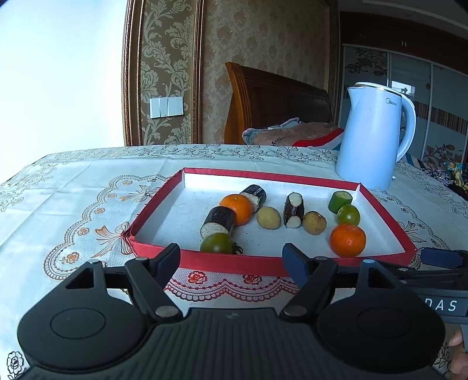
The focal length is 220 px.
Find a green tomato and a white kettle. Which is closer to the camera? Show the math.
Green tomato: pixel (217, 244), depth ≈ 19.9 cm
White kettle: pixel (377, 137), depth ≈ 38.1 cm
Depths: 19.9 < 38.1
Answer: green tomato
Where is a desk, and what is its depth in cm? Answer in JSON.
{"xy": [73, 199], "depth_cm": 31.4}
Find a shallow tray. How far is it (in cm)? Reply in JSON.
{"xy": [234, 263], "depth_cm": 19.1}
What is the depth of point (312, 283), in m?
0.075
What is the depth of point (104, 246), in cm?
22.3
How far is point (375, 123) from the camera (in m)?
0.373
